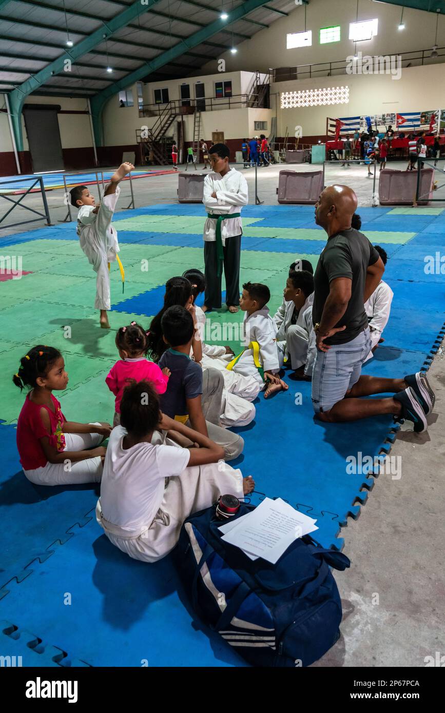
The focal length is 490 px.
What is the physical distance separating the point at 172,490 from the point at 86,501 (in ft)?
2.82

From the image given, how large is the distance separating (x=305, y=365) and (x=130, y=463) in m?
2.79

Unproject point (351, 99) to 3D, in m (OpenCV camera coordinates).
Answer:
(8.43, -16.79, 32.00)

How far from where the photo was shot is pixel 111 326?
648cm

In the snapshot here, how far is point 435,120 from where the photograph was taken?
2811 centimetres

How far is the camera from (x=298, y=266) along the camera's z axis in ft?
16.7

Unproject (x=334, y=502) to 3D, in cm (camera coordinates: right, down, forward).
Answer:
(74, 96, 322)

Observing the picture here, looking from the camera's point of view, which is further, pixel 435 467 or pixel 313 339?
pixel 313 339

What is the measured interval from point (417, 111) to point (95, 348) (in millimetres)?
32193

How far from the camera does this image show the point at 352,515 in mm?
3125

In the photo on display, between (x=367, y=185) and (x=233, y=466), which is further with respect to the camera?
(x=367, y=185)

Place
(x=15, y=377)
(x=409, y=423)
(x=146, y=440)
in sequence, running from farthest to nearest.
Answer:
(x=409, y=423)
(x=15, y=377)
(x=146, y=440)

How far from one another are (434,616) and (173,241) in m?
9.96

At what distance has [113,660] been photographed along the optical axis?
7.56ft

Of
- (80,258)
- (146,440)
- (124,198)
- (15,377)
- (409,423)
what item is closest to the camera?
(146,440)

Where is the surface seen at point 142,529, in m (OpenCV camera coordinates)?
(-0.44, 0.96, 2.73)

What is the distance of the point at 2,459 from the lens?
12.6ft

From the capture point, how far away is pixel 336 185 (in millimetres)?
3566

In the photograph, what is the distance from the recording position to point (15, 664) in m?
2.31

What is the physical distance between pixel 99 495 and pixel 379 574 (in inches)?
75.3

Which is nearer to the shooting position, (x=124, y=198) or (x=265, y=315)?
(x=265, y=315)

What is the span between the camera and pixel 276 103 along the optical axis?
115ft

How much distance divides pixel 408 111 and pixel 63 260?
28942mm
